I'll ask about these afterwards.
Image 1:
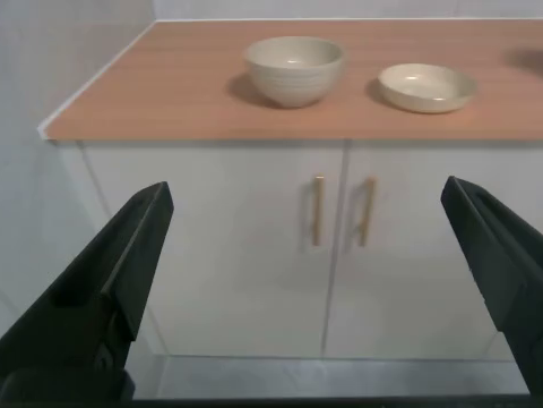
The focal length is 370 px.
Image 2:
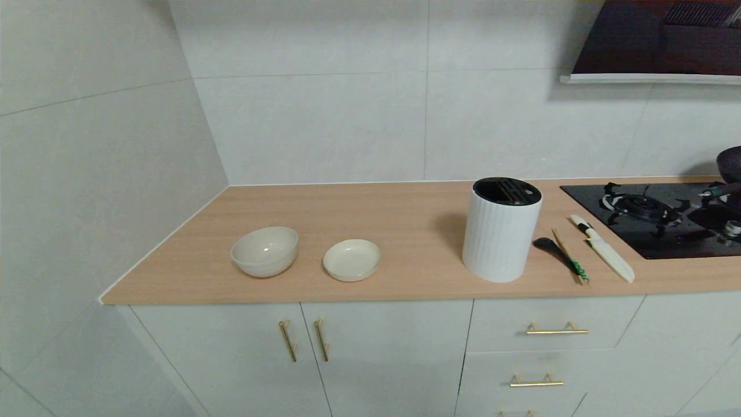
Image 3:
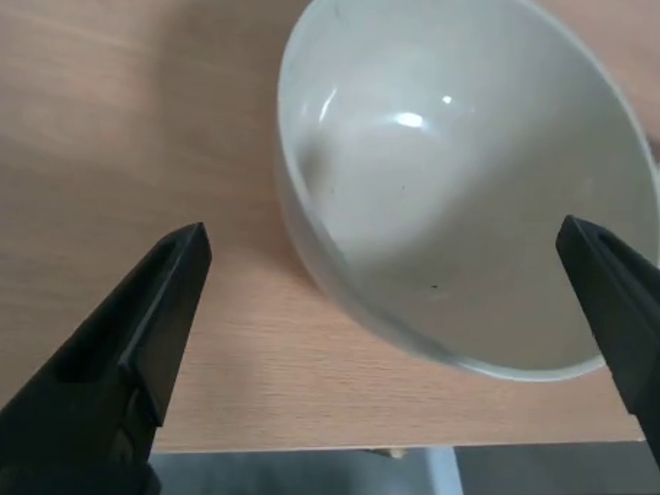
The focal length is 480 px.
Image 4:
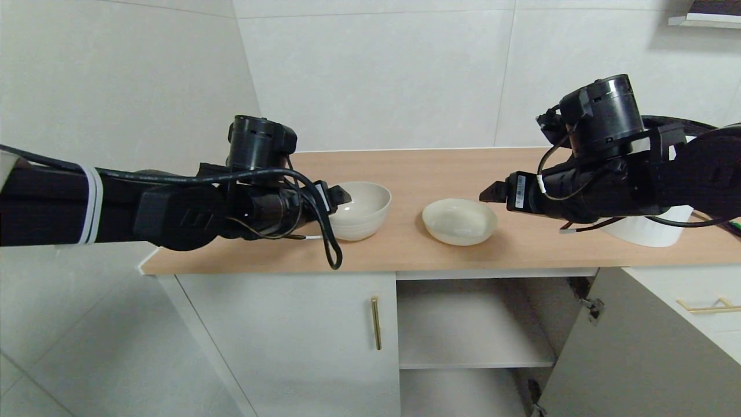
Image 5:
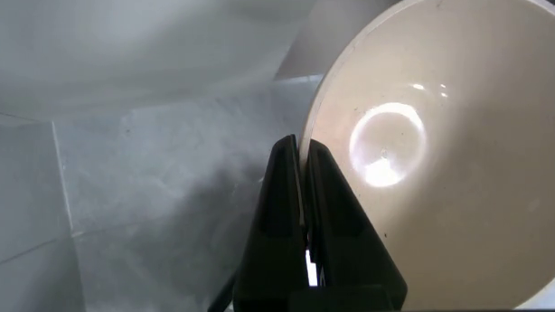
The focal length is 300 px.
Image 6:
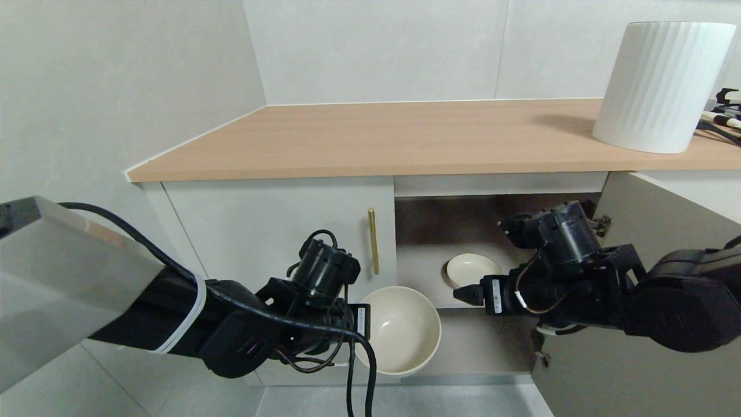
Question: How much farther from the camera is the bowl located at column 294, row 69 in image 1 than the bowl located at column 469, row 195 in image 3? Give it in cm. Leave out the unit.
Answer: 26.7

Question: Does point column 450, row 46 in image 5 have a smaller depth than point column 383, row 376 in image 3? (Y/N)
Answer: Y

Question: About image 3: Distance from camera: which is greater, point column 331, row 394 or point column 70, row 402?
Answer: point column 331, row 394

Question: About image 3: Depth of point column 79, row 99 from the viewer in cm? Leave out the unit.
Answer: 16.3

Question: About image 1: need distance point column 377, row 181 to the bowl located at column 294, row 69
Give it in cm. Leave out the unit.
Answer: 21.2

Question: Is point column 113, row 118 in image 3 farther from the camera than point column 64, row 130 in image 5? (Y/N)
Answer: N

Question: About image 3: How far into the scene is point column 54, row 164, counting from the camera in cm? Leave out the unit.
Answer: 15.3

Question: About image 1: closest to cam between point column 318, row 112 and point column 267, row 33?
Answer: point column 318, row 112

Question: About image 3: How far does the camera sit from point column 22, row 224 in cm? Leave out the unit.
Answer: 14.3

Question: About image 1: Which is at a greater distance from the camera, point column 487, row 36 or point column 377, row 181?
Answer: point column 487, row 36

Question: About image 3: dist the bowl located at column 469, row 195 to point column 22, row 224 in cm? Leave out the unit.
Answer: 16.2

